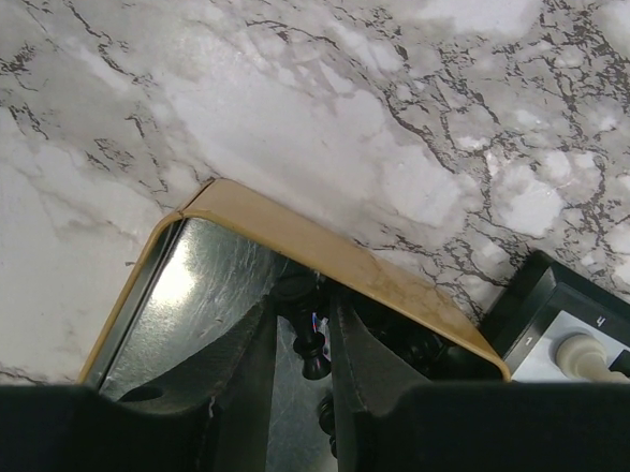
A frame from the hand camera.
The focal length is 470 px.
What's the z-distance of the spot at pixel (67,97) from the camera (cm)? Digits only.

15.7

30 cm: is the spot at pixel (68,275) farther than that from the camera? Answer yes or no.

no

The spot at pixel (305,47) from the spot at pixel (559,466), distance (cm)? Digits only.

15.0

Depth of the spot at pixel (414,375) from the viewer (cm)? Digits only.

8.3

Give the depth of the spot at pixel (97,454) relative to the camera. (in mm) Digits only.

39

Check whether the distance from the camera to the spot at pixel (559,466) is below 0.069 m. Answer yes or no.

yes

